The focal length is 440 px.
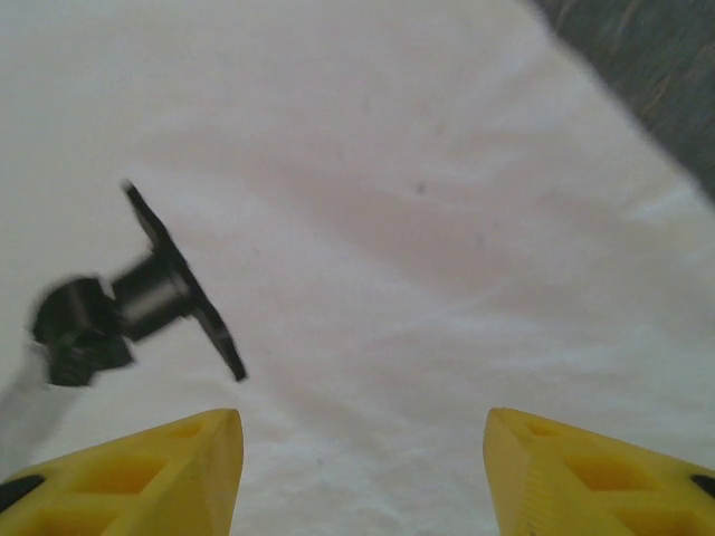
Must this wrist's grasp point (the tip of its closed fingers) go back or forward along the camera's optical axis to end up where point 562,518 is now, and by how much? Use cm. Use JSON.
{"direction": "back", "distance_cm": 3.4}

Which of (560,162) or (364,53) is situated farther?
(364,53)

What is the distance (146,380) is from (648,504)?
0.215 metres

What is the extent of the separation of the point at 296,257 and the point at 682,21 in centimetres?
18.9

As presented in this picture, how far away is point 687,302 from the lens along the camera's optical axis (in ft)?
0.540

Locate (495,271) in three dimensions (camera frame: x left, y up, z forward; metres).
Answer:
(-0.056, -0.003, 0.182)

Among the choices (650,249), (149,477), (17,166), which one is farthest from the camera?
(17,166)

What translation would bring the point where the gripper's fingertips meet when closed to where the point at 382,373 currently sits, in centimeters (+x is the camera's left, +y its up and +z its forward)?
(-0.8, -1.2, 9.5)

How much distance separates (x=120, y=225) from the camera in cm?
22.9

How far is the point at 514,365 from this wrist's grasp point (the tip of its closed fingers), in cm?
10.3

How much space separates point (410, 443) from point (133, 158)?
0.201m

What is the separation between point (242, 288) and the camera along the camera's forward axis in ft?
0.684

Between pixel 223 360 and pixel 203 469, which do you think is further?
pixel 223 360

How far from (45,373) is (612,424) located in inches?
10.34

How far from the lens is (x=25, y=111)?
0.836 ft

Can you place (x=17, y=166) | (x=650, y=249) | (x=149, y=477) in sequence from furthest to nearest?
(x=17, y=166), (x=650, y=249), (x=149, y=477)

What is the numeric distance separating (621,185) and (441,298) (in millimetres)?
85

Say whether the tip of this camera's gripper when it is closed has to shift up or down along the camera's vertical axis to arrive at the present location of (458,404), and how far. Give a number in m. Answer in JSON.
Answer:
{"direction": "down", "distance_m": 0.023}

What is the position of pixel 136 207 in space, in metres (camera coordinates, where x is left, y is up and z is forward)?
(0.118, 0.030, 0.228)

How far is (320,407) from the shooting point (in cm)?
19.3

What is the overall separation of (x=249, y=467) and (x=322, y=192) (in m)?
0.130

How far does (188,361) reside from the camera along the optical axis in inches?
8.29

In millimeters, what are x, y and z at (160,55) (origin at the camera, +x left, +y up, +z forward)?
(110, 114, 237)

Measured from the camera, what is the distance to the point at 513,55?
19.2 cm

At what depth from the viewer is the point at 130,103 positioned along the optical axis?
238 millimetres

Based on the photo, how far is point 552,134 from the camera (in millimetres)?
184

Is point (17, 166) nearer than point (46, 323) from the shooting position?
No
